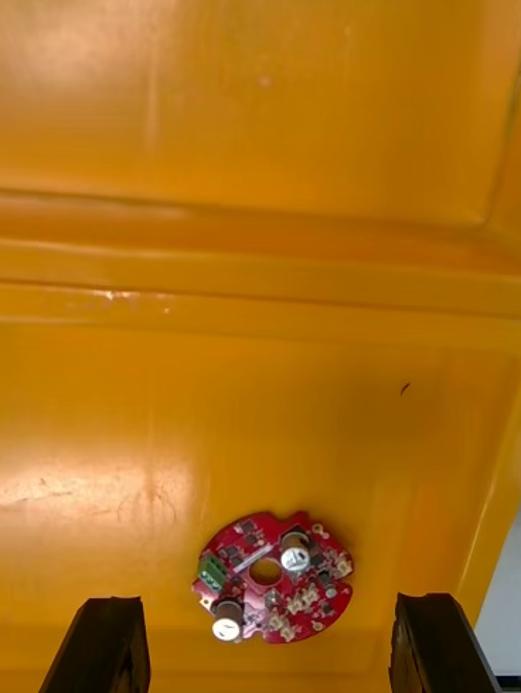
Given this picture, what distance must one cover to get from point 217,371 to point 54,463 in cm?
10.3

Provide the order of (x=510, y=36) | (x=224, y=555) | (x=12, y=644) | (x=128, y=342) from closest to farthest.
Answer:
1. (x=510, y=36)
2. (x=128, y=342)
3. (x=224, y=555)
4. (x=12, y=644)

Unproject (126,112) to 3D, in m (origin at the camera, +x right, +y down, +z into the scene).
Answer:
(-0.056, -0.097, 0.232)

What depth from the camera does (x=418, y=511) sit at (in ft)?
1.015

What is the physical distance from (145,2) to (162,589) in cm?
30.6

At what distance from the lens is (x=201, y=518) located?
31.6 centimetres

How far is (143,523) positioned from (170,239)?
18.1 cm

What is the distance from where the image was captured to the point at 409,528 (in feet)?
1.042

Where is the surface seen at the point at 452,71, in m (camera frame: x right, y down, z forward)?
(0.080, -0.115, 0.229)

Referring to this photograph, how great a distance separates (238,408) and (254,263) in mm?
113

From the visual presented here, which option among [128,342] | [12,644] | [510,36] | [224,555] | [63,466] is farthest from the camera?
[12,644]

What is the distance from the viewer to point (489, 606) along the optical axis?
35.6 centimetres

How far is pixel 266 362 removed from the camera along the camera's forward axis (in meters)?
0.278

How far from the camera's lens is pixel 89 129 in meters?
0.234

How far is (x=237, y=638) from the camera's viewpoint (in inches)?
12.79

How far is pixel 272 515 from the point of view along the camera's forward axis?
0.316m

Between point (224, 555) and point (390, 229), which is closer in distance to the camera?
point (390, 229)

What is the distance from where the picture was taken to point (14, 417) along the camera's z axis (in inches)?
11.22

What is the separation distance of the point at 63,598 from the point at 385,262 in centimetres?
28.3

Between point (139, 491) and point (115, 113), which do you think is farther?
point (139, 491)

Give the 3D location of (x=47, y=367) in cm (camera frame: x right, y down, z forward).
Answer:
(-10.4, 1.0, 27.4)

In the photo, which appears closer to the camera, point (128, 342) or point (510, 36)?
point (510, 36)

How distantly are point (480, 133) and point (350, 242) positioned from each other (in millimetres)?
79
